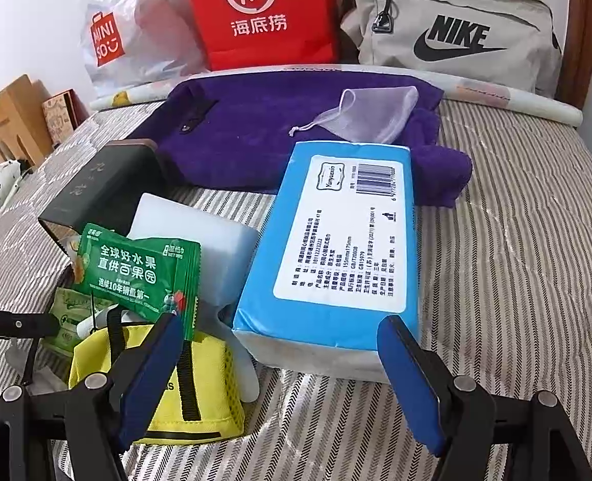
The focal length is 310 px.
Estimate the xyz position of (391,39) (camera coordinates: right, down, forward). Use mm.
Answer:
(141, -287, 372)

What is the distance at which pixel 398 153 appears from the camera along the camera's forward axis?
8.35 inches

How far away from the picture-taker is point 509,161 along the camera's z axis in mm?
288

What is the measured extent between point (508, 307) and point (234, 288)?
191 millimetres

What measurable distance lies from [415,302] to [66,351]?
0.784 feet

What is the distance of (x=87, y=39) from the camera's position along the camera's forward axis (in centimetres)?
42.3

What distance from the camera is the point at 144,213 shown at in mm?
189

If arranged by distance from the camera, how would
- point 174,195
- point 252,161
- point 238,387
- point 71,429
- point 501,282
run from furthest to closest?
1. point 174,195
2. point 252,161
3. point 501,282
4. point 238,387
5. point 71,429

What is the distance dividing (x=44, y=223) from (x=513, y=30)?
24.67 inches

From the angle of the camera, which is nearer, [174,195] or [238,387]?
[238,387]

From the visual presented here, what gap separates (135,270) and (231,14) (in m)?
0.45

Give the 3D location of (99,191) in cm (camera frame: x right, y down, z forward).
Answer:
(-16.5, -4.1, 22.6)

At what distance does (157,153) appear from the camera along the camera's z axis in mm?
275

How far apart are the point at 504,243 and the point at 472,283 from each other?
0.179ft

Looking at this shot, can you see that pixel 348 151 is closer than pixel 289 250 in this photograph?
No

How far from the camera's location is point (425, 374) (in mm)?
80

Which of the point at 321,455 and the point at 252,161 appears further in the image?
the point at 252,161

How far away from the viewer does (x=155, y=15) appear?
400mm

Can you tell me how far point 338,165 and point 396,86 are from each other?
223 millimetres

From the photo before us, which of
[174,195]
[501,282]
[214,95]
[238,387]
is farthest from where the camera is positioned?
[214,95]

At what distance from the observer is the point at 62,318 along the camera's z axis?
194 millimetres

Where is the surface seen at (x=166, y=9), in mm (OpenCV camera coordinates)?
(-223, -408, 410)

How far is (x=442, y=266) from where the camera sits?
0.22 m
